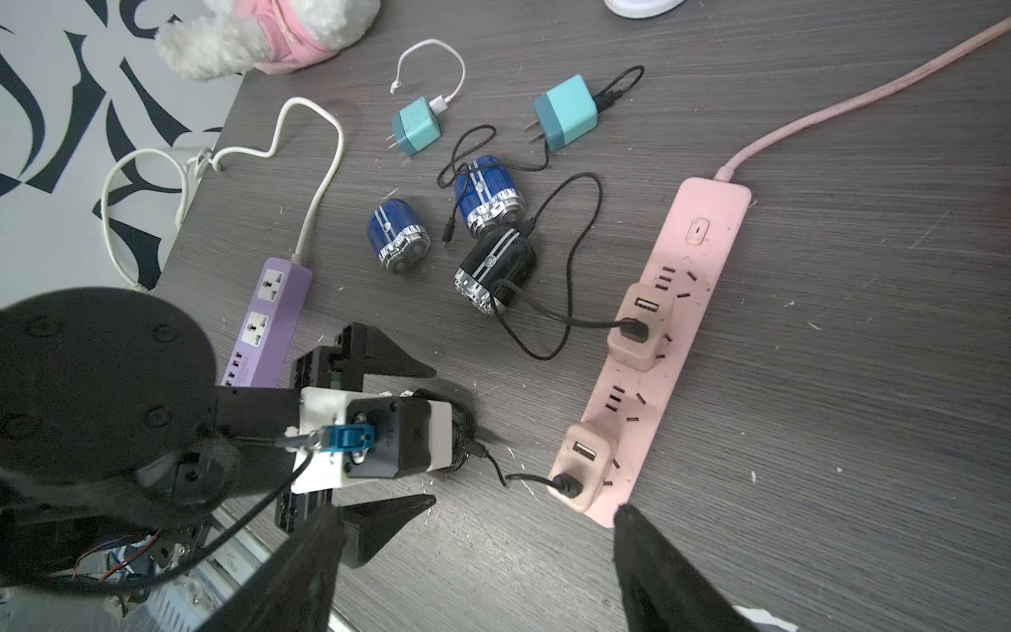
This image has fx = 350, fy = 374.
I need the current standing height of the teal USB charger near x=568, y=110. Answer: 3.3 cm
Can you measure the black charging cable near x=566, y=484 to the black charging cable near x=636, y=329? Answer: 9.2 cm
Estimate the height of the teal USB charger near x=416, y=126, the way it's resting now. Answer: 2.7 cm
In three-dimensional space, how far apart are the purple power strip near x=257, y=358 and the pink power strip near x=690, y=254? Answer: 42.8 cm
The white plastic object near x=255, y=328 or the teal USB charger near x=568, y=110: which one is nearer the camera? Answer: the teal USB charger
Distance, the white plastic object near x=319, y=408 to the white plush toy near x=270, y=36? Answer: 51.5 cm
